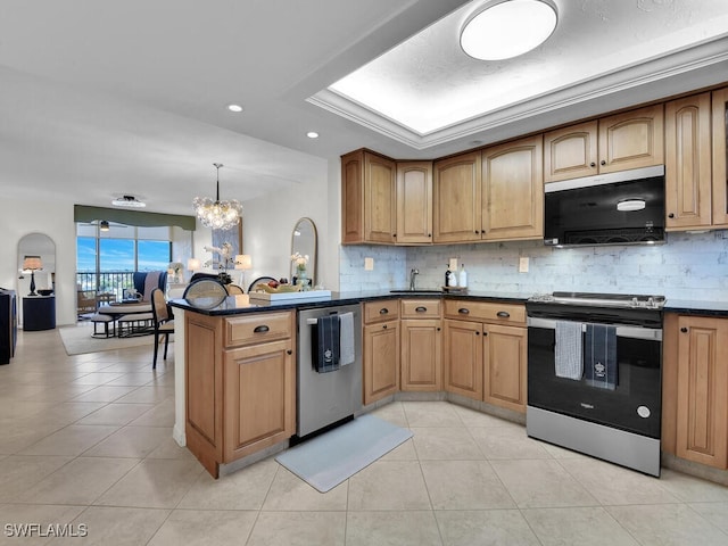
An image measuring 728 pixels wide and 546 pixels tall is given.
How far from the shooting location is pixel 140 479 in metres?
1.93

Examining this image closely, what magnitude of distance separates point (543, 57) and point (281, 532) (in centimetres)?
303

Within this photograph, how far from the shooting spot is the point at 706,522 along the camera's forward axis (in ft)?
5.23

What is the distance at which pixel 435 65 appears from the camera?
88.9 inches

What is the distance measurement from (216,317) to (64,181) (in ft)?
17.9

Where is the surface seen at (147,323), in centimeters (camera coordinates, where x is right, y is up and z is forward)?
(-444, -104, 697)

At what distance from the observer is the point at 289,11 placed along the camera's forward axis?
4.77 ft

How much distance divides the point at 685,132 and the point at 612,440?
196 cm

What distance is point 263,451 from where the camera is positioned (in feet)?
6.99

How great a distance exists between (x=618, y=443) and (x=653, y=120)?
206cm

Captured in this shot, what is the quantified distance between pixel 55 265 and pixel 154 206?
85.2 inches

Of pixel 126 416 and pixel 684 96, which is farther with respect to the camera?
pixel 126 416

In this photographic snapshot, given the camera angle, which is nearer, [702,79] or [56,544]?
[56,544]

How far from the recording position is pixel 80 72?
185 cm

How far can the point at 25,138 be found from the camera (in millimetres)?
3580

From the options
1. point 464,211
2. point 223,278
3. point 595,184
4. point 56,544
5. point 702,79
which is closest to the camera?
point 56,544

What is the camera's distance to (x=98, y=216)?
24.1 feet

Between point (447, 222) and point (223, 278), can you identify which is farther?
point (223, 278)

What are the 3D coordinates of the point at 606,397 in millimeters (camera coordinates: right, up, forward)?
(1521, -780, 2133)

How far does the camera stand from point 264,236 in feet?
21.8

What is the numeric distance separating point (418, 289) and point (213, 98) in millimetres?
2529

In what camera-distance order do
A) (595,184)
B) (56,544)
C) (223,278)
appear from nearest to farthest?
(56,544)
(595,184)
(223,278)

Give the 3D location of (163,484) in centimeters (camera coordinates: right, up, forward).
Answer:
(-111, -117, 189)
